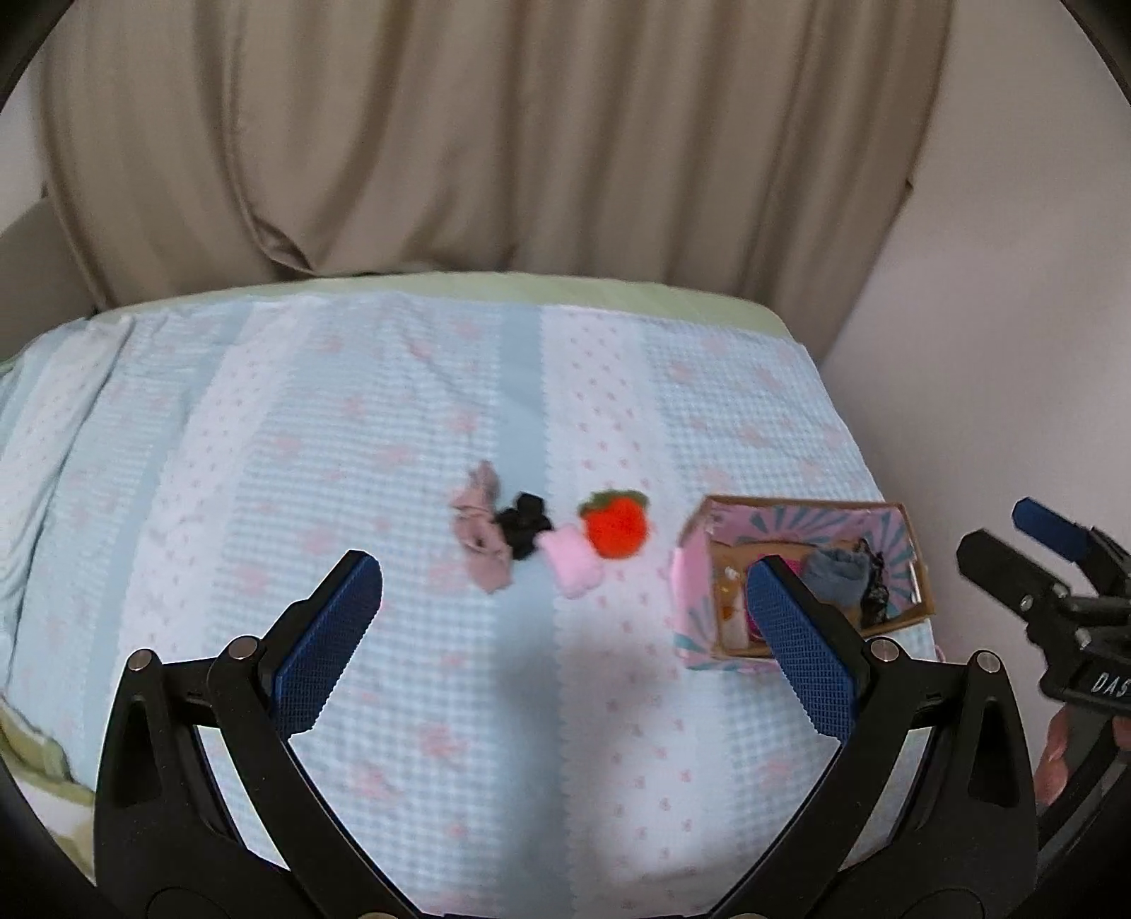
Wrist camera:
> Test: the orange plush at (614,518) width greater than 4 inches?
nope
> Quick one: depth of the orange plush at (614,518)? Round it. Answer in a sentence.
The camera sees the orange plush at (614,518) at a depth of 19 inches.
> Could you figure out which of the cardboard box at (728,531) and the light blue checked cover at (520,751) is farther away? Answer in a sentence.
Seen from the camera, of the cardboard box at (728,531) and the light blue checked cover at (520,751) the further one is the cardboard box.
